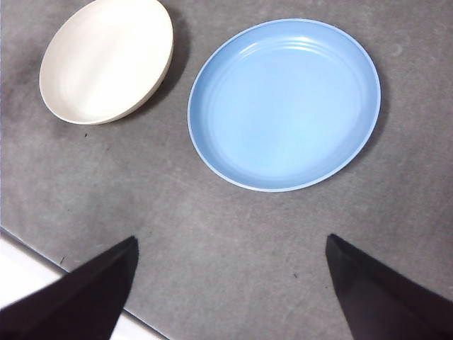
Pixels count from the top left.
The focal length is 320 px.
Query: Left/right offset of the white plate near column 107, row 60 with respect to the end effector?
Result: 173mm to the left
Query: Horizontal and vertical move so the jaws point at the blue plate near column 284, row 104?
Result: 58mm to the right, 10mm up
Query: gripper pushed 150mm where it points... still short of the white plate near column 107, row 60? Write 1 for yes and 0 for no.
Result: 1
Query: From the fingertips, how far forward (along the gripper axis) is the blue plate near column 284, row 104?
Result: About 255mm
